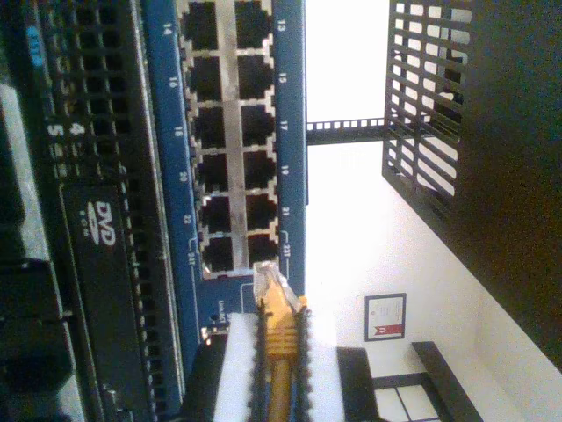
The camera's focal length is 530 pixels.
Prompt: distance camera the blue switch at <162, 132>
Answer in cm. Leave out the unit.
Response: 15.9

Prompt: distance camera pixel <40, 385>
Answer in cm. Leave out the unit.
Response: 16.8

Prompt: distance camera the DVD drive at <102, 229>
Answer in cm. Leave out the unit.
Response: 15.6

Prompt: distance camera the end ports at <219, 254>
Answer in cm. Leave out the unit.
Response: 17.9

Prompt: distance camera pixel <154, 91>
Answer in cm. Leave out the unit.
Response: 15.5

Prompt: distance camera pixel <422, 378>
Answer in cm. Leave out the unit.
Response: 470.0

